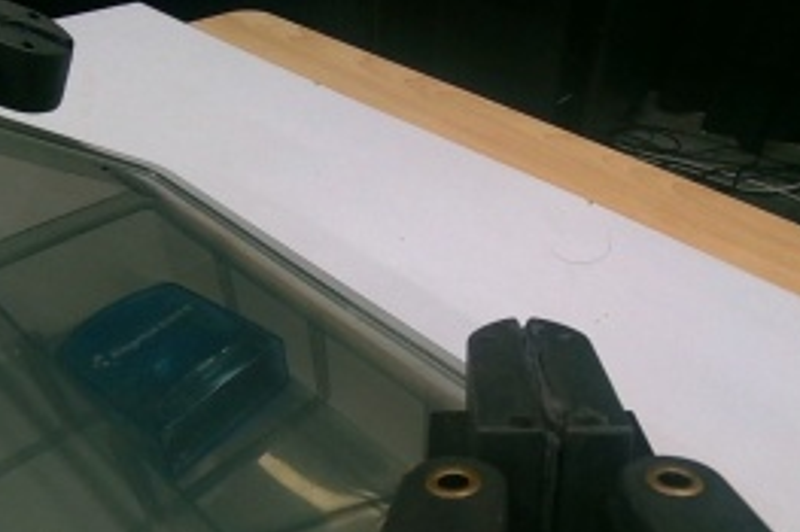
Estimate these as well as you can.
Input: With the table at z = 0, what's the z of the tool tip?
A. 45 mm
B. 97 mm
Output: B.
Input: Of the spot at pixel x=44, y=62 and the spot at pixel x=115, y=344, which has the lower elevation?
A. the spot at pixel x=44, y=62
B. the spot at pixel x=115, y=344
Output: B.
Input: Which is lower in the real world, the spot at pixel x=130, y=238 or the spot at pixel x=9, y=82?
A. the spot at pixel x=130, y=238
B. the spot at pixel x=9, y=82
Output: A.
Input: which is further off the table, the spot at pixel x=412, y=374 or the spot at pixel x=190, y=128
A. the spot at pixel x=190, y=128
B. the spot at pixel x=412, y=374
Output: B.
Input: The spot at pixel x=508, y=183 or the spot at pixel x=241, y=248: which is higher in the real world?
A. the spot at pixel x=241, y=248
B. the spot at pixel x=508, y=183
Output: A.
